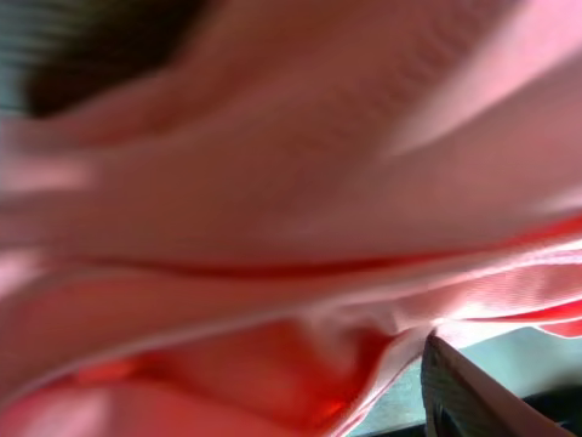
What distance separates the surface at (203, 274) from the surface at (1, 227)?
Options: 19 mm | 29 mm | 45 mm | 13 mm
45 mm

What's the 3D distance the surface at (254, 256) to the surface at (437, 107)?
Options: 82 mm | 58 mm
58 mm

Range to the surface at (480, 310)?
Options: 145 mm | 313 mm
145 mm

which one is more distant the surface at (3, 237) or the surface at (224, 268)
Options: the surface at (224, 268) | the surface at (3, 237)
the surface at (224, 268)

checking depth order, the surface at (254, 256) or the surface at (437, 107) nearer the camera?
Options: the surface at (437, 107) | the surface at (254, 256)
the surface at (437, 107)

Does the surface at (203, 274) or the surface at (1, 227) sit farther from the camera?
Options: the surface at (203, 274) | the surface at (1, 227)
the surface at (203, 274)

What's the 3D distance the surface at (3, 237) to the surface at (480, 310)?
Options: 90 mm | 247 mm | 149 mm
149 mm

